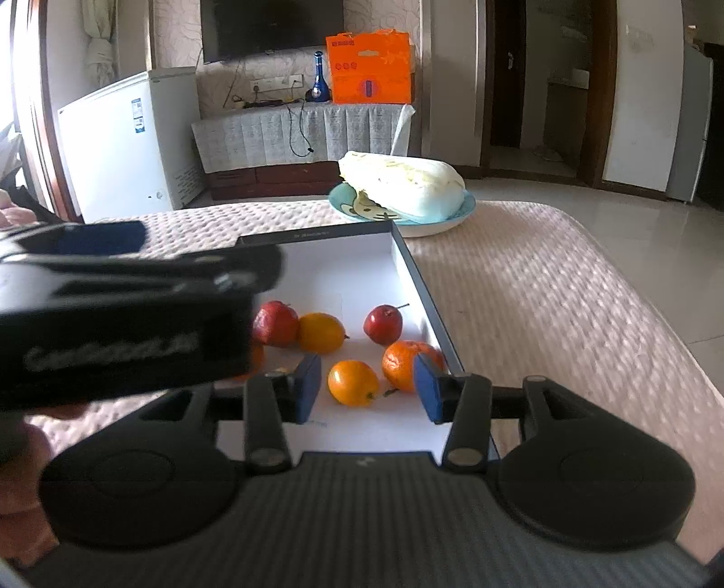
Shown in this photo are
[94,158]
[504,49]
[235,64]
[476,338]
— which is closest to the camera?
[476,338]

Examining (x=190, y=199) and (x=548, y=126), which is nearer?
(x=190, y=199)

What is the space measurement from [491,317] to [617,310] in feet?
0.499

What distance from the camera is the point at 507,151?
2741mm

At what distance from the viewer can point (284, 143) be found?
1.648 metres

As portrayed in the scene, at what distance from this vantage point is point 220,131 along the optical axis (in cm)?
161.2

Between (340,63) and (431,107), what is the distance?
684mm

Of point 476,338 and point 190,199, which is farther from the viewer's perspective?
point 190,199

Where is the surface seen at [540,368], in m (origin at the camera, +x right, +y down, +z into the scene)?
(0.138, 0.072, 0.236)

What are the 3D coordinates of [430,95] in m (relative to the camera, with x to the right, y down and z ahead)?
(0.382, -1.102, 1.797)

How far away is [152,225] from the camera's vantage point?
1.625ft

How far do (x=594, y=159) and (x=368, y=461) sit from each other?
2.765 meters

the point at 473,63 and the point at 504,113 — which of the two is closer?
the point at 473,63

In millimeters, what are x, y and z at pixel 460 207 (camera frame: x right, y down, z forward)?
(124, -93, 428)

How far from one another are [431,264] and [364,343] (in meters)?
0.142

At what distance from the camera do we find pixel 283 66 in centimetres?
176.0

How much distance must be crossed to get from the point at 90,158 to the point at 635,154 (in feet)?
12.410

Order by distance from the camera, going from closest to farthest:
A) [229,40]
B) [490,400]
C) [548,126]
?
[490,400] → [229,40] → [548,126]

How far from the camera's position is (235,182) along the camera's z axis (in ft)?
5.878

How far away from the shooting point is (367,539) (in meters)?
0.037

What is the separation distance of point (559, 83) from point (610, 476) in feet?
11.534

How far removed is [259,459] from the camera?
55 millimetres

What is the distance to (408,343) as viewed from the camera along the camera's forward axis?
0.228 m
